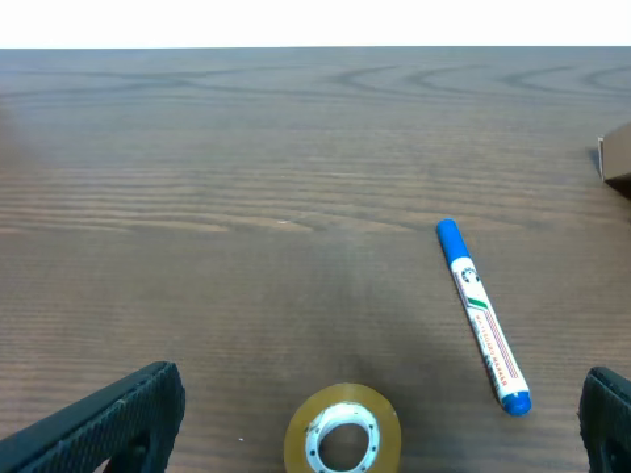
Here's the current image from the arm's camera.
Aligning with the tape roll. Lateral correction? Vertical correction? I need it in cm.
left by 1.7 and down by 9.8

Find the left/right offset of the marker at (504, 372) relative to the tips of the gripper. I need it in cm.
right by 6.9

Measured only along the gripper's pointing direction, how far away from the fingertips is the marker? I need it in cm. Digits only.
10.4

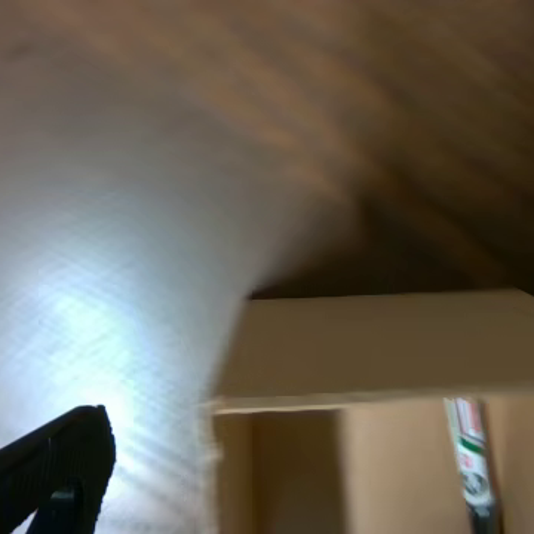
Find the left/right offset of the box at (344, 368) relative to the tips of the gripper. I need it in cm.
right by 0.8

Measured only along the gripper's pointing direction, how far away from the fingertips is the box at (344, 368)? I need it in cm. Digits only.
4.7

